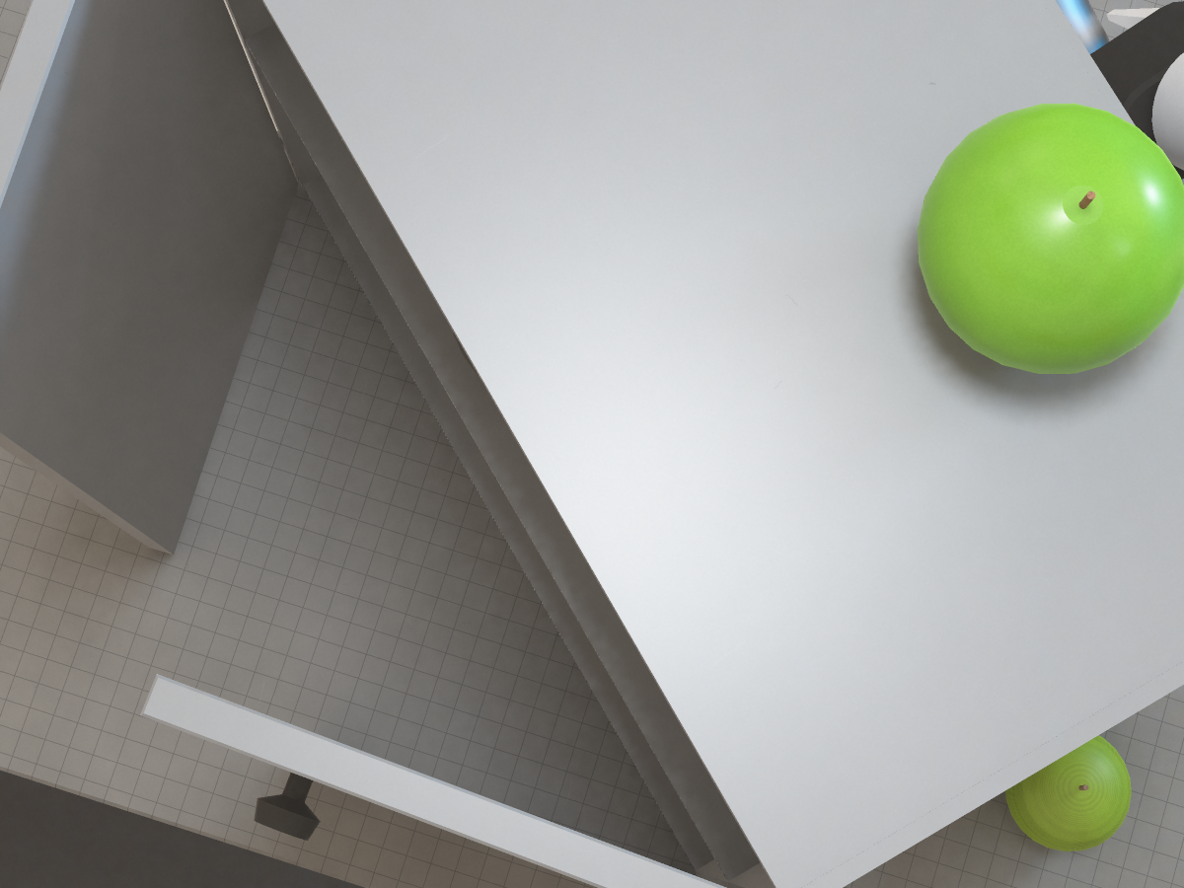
Range to the spot at pixel x=398, y=461? 116.6 centimeters
Range to the spot at pixel x=552, y=628? 115.2 centimeters
Range to the spot at pixel x=200, y=299? 104.3 centimeters
Range to the spot at pixel x=953, y=513? 70.9 centimeters
Range to the spot at pixel x=350, y=37? 73.4 centimeters
